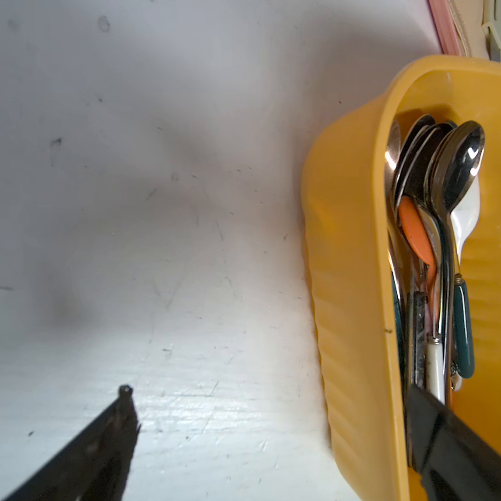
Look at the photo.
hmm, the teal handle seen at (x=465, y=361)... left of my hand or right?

right

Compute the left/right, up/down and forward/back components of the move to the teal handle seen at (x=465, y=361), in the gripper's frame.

6.1 inches to the right, 3.9 inches down, 4.2 inches forward

